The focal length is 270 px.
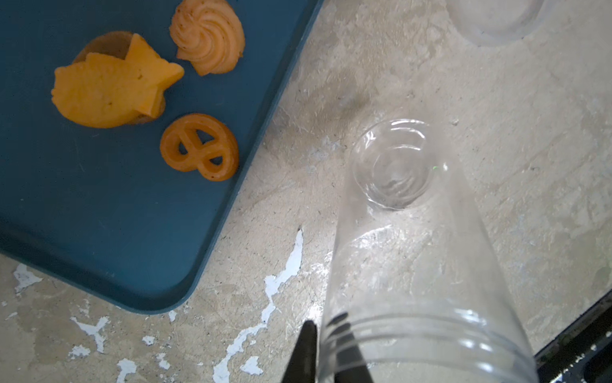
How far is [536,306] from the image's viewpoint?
0.641ft

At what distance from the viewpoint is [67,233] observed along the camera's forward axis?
193mm

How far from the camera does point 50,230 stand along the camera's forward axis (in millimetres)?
193

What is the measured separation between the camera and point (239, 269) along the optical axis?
19.7 centimetres

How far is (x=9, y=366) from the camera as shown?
0.711ft

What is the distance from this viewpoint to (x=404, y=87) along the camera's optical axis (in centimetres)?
17.0

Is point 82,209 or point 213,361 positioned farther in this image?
point 213,361

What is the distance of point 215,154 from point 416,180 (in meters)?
0.13

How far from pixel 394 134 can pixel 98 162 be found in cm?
19.3

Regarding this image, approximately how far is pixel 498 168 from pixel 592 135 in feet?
0.22

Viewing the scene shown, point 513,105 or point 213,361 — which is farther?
point 213,361

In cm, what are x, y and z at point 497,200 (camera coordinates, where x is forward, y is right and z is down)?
(18.1, 13.6, 0.6)

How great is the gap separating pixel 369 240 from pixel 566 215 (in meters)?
0.14

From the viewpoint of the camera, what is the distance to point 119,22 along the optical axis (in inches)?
6.57

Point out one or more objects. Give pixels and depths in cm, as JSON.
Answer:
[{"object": "pretzel", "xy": [200, 151], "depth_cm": 17.2}, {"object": "swirl", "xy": [208, 34], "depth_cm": 15.3}, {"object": "cookies", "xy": [109, 89], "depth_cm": 14.7}, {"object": "dark blue tray", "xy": [45, 197], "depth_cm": 18.9}, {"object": "counter", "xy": [525, 155], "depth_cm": 17.5}, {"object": "jar", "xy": [420, 272], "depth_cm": 19.3}]

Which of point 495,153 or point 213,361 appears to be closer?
point 495,153

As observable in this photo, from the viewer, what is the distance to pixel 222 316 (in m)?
0.20

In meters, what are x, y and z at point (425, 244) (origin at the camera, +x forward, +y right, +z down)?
(0.189, 0.087, 0.035)
